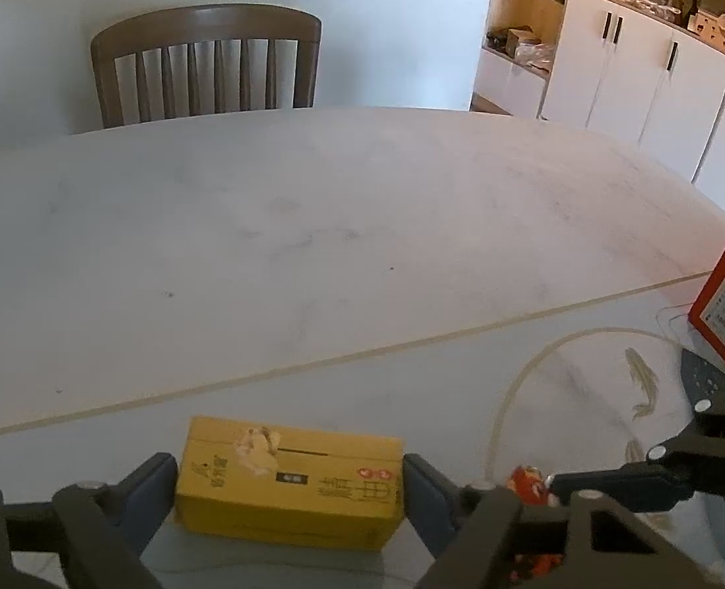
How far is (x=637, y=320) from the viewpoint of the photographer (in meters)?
0.284

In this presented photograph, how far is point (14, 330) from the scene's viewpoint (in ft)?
0.662

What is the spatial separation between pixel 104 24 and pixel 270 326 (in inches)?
37.00

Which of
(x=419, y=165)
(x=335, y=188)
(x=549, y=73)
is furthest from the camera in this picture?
(x=549, y=73)

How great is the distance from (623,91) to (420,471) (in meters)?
2.451

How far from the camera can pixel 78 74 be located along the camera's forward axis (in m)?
0.842

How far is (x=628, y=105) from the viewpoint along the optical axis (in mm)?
1970

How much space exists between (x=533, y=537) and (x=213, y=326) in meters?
0.176

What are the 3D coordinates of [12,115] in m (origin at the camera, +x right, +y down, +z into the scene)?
(-0.721, -0.412, 0.811)

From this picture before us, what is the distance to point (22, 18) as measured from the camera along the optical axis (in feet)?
2.297

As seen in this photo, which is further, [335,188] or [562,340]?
[335,188]

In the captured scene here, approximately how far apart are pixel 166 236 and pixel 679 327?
337 mm

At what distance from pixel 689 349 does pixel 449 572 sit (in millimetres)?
292

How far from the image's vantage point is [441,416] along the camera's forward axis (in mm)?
205

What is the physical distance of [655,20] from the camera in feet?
5.485

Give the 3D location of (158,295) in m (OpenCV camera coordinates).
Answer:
(-0.102, -0.001, 0.235)

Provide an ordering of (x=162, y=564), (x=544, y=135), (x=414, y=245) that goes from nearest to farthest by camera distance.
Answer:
(x=162, y=564), (x=414, y=245), (x=544, y=135)

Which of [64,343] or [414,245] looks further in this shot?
[414,245]

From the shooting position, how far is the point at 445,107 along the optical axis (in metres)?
1.315

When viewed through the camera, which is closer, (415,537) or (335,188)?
(415,537)

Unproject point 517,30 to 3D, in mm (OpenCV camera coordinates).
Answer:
(968, -1585, 2561)

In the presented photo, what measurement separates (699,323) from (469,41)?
1154 millimetres

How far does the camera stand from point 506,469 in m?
0.190
